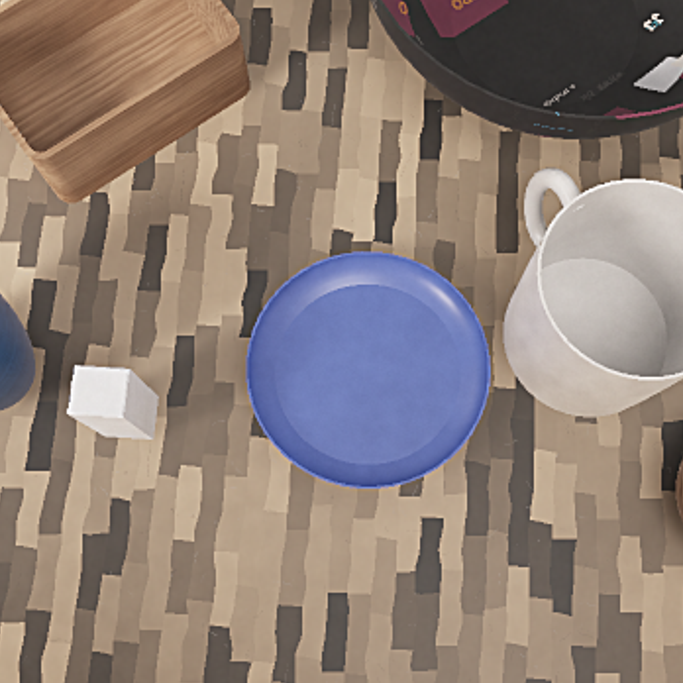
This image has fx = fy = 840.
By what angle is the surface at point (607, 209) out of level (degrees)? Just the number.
90
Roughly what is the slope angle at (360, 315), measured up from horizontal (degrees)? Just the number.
0
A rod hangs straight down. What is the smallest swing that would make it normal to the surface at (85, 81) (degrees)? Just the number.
0
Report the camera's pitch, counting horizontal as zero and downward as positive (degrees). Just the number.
74
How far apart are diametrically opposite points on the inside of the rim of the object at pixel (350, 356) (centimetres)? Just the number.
13
